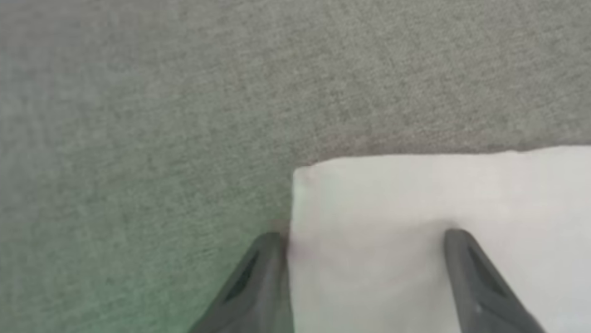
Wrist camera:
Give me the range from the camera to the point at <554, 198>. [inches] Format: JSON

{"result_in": 3.9}

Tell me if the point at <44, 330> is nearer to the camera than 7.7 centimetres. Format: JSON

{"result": false}

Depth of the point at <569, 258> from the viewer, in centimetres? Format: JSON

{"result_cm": 9.6}

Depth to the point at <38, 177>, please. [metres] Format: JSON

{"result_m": 0.111}

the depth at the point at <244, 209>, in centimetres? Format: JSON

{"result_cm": 10.6}

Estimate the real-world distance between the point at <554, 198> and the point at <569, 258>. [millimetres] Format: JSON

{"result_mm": 16}

